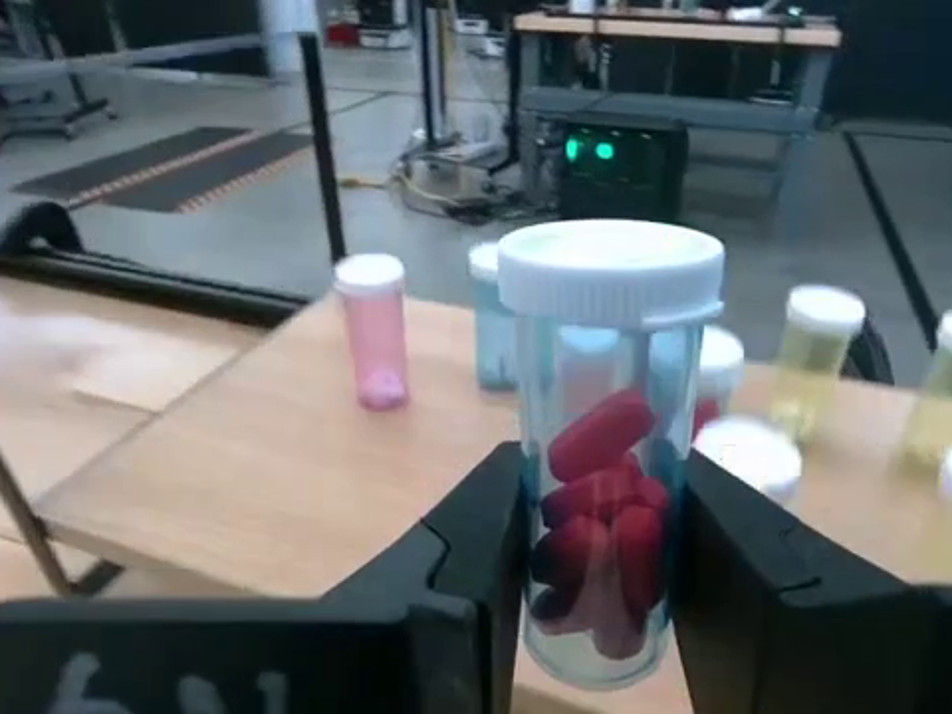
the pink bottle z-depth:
9.9 inches
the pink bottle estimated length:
2.6 inches
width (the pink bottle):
0.9 inches
